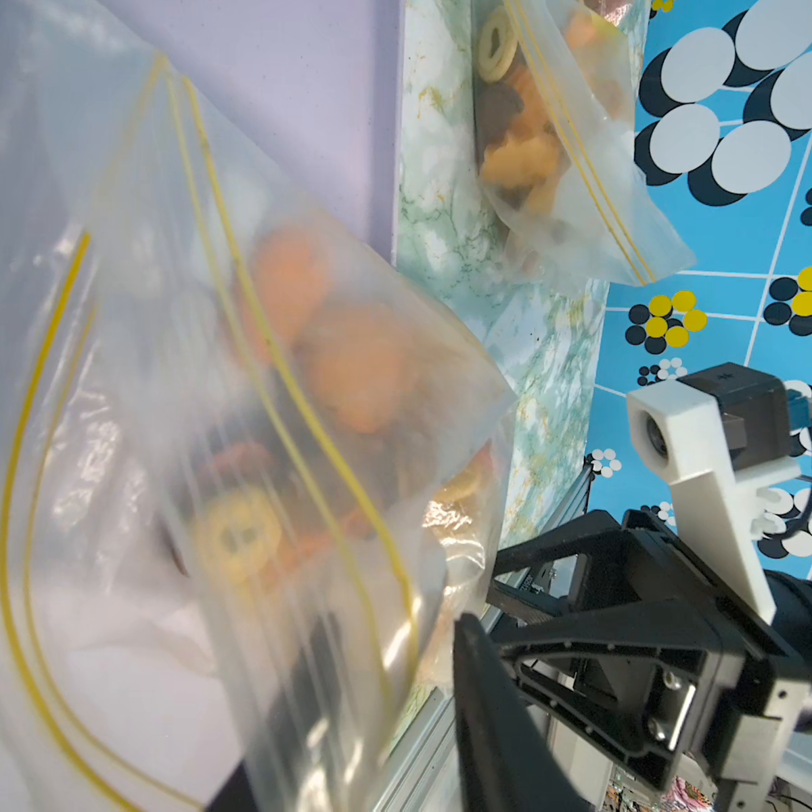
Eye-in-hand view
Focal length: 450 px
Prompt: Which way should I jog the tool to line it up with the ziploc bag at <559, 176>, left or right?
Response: Right

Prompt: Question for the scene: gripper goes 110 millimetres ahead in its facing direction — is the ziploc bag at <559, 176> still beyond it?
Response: Yes

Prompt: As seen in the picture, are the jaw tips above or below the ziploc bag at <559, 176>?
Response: Below

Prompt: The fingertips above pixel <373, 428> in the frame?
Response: No

